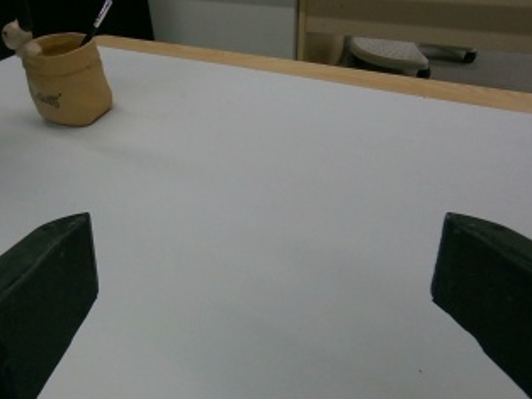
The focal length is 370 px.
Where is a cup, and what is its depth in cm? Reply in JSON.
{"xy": [70, 89], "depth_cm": 36.9}
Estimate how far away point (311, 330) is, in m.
0.203
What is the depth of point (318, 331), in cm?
20.2
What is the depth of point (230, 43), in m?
1.597
